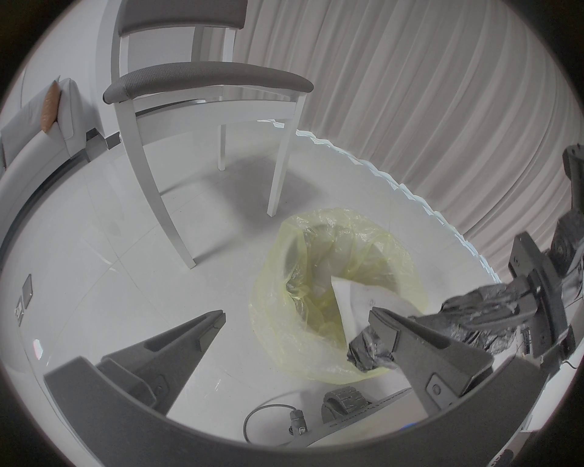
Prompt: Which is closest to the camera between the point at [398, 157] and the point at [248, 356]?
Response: It looks like the point at [248, 356] is nearer.

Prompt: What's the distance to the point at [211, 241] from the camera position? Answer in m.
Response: 0.472 m or so.

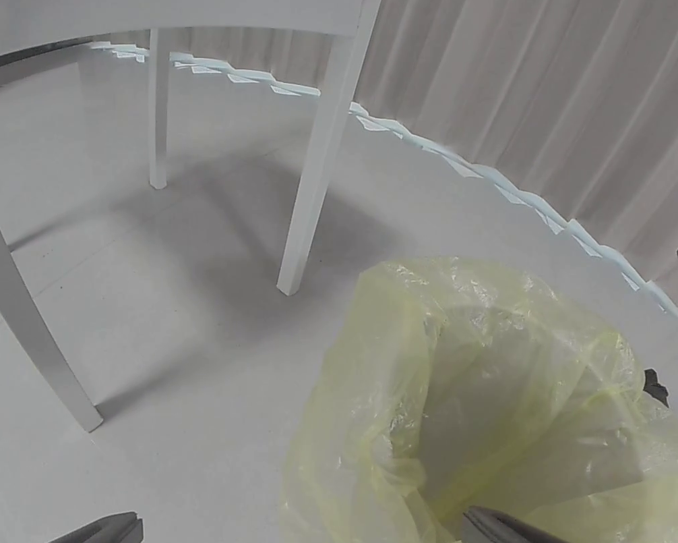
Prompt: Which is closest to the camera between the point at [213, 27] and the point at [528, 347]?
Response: It looks like the point at [528, 347] is nearer.

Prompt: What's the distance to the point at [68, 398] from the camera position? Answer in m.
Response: 0.253 m or so.

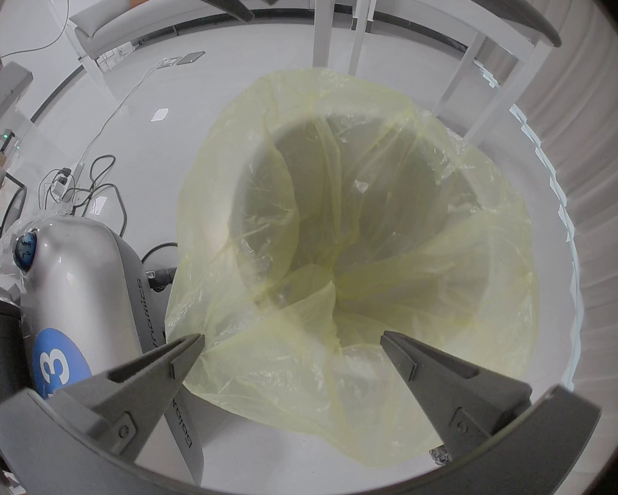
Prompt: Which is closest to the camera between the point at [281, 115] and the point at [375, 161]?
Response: It looks like the point at [281, 115] is nearer.

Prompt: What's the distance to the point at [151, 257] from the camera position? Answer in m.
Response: 0.341 m or so.

